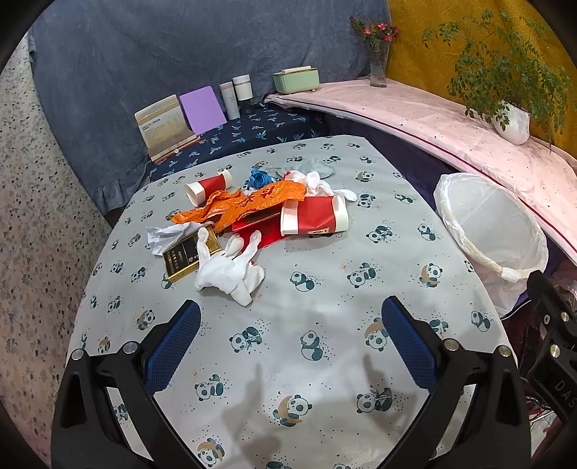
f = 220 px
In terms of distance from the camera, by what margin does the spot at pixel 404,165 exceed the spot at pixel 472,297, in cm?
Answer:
Approximately 47.8 centimeters.
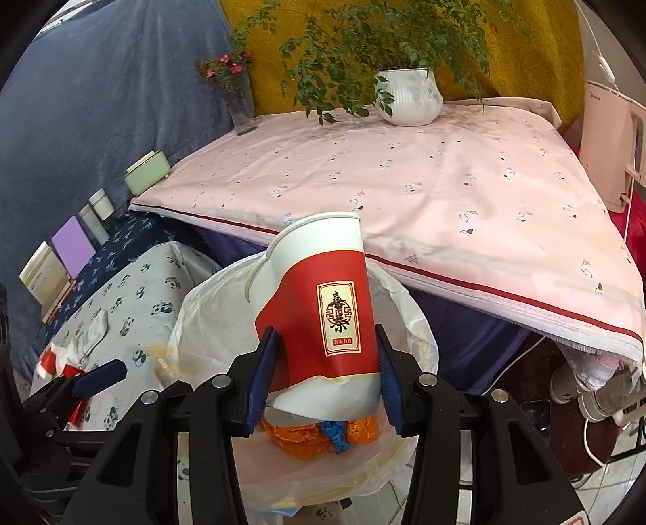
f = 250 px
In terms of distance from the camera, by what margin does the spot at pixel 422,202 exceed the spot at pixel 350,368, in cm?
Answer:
Approximately 15.2 centimeters.
